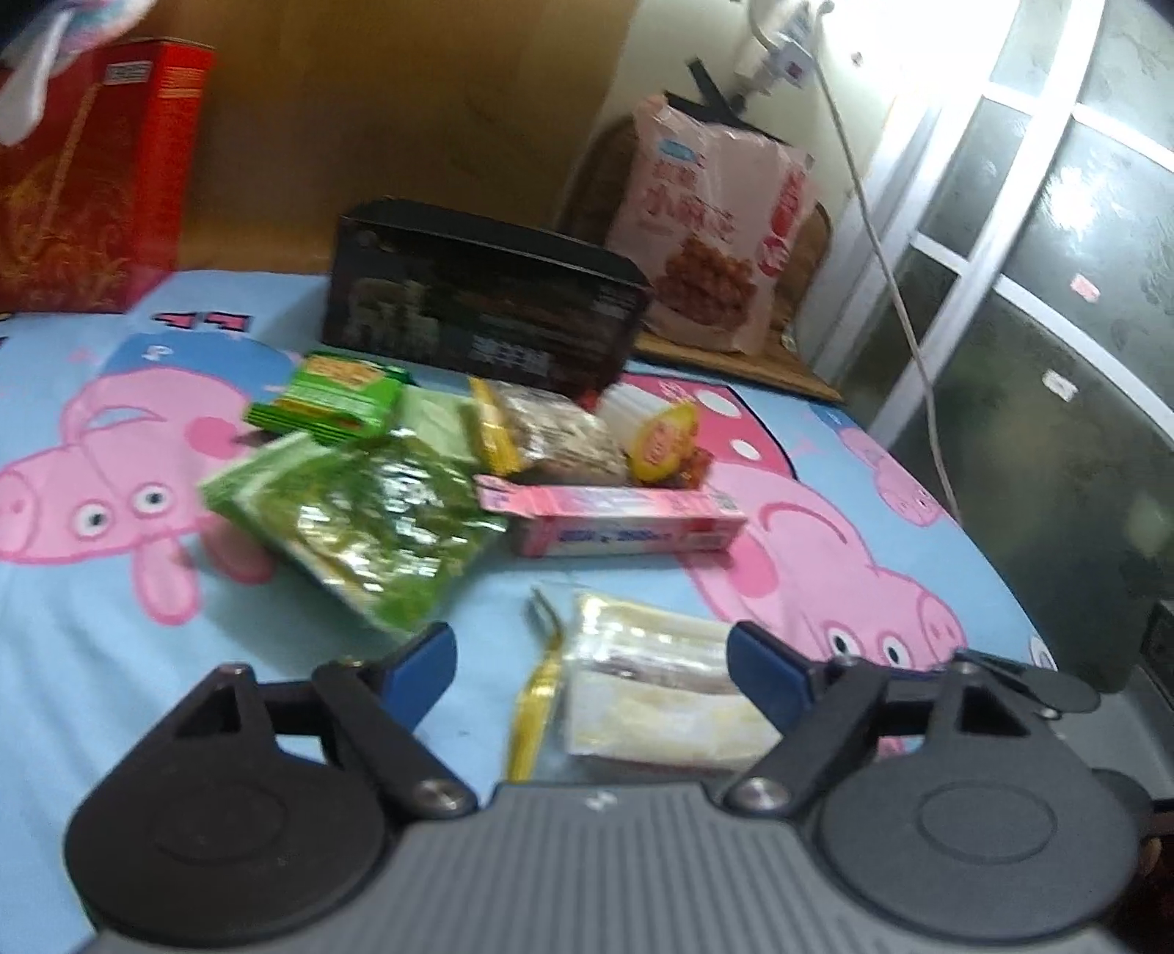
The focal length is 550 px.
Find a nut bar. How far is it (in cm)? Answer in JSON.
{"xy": [558, 434], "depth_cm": 24.3}
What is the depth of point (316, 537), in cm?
15.1
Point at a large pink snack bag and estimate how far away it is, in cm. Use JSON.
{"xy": [720, 221], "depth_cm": 46.4}
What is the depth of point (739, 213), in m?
0.47
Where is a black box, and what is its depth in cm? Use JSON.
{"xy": [485, 301], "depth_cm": 30.8}
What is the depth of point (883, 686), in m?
0.08
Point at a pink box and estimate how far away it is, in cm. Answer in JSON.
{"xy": [624, 514], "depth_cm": 22.8}
